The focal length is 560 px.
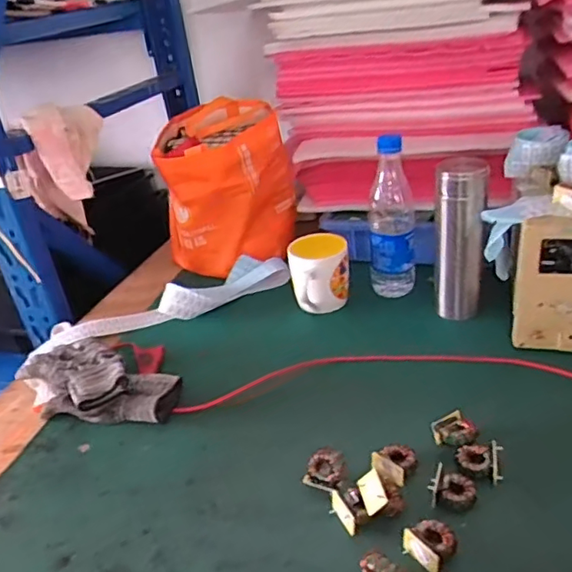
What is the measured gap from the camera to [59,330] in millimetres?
826

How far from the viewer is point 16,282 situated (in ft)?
2.76

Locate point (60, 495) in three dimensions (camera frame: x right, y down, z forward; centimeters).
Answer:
(-22.5, 20.9, 55.9)

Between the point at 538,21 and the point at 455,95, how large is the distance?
0.40 meters

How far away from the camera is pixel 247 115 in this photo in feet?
3.20

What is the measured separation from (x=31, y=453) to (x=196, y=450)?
186 mm

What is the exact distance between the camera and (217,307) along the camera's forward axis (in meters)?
0.81

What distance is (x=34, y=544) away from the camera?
512mm

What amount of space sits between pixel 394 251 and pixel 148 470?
41.6cm

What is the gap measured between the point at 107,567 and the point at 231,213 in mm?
507

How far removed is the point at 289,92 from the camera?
3.054ft

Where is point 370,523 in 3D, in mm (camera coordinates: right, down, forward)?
(74, 207, 488)

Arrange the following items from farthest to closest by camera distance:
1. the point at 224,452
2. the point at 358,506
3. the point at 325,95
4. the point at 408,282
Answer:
the point at 325,95
the point at 408,282
the point at 224,452
the point at 358,506

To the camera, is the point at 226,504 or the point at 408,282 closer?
the point at 226,504

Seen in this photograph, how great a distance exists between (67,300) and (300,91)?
501mm

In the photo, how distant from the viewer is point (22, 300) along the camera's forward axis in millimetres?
865

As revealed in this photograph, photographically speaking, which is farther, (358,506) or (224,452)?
(224,452)

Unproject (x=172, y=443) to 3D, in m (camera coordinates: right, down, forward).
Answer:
(-0.124, 0.172, 0.613)

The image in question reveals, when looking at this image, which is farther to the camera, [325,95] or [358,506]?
[325,95]

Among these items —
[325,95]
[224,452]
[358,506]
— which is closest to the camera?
[358,506]

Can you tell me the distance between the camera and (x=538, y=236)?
595 mm

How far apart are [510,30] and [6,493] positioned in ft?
2.71

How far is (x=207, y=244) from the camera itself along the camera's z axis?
0.88 m
